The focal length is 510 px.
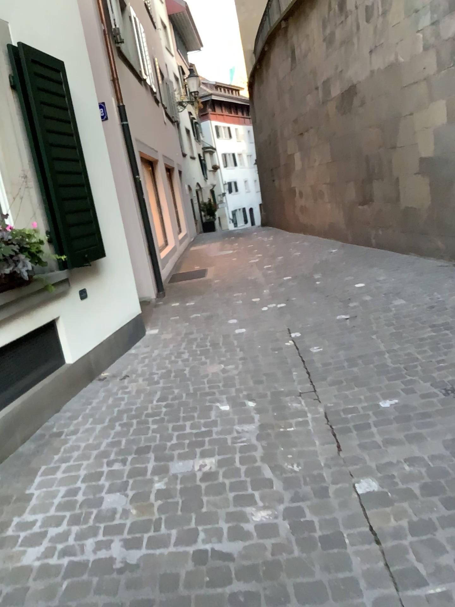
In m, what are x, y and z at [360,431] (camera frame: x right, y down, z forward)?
(0.70, 0.70, 2.64)

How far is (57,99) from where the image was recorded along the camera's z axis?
3.62 metres

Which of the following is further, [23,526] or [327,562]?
[23,526]

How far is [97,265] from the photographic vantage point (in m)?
4.16

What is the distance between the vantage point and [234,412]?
3066 millimetres

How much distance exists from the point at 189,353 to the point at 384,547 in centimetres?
264

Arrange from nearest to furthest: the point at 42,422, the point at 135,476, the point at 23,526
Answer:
the point at 23,526, the point at 135,476, the point at 42,422

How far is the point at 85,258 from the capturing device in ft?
12.9

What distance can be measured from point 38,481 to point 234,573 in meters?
1.23

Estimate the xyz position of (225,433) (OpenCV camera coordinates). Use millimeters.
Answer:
(-7, 762, 2811)

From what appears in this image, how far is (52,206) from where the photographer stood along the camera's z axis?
352cm

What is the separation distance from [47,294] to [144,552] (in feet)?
6.24

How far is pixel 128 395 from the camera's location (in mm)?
3512

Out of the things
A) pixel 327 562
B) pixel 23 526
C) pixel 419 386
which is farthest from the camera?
pixel 419 386

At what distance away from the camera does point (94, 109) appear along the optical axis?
4520 millimetres

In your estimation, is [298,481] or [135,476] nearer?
[298,481]

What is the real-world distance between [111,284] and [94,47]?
2.39 m

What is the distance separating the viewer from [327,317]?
4617mm

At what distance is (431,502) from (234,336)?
269cm

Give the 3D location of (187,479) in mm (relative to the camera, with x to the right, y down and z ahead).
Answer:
(-187, 869, 2412)

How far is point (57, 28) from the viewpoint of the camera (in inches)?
159

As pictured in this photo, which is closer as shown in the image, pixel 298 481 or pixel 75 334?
pixel 298 481

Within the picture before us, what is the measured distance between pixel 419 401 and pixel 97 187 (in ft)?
10.1
